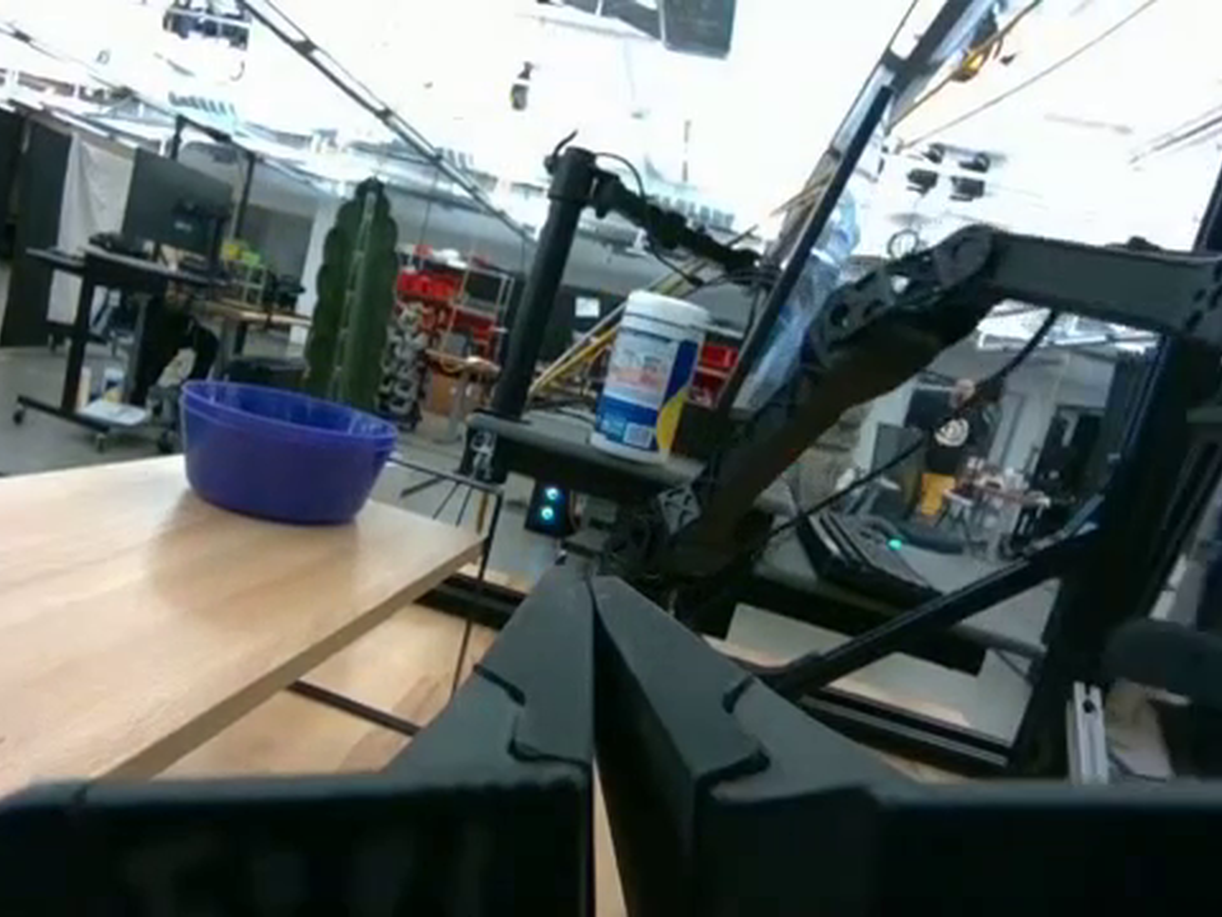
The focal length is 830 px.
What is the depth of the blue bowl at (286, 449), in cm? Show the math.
Real size ≈ 10.3 cm
Opposite edges: (184, 436), (376, 475)
Size in the image = √((376 − 184)² + (475 − 436)²) = 196 px
Distance = focal length × real size / size in the image = 830 × 10.3 / 196 = 43.6 cm
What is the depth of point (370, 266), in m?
0.682
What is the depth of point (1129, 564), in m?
0.663
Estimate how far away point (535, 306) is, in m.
1.060
